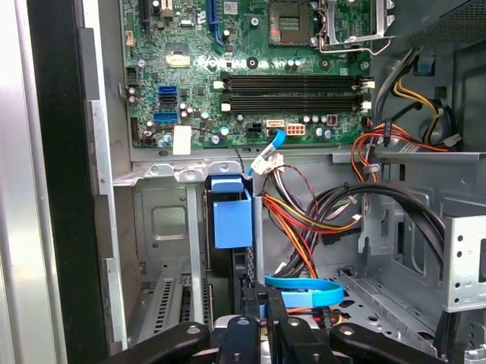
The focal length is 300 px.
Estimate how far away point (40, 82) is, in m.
0.13
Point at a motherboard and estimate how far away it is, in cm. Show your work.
Pixel: (235, 70)
Opposite edges: (126, 73), (369, 73)
Apparent size = 369 - 126 = 243 px
Real size ≈ 24.3 cm
Distance = focal length * real size / apparent size = 300 * 24.3 / 243 = 30.0 cm
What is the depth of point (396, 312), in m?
0.26
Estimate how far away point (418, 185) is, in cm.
25.4
